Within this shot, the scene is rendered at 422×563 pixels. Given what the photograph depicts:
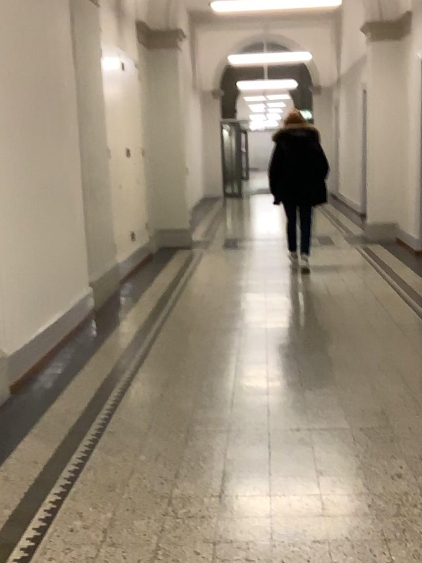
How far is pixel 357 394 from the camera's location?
461 cm

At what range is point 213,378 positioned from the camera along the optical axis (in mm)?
4974

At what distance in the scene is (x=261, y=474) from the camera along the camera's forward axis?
363 centimetres

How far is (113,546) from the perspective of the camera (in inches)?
119

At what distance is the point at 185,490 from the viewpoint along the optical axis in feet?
11.4

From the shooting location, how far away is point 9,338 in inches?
198

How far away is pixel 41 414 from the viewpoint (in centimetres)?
448

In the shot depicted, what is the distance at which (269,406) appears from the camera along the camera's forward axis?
14.7 ft
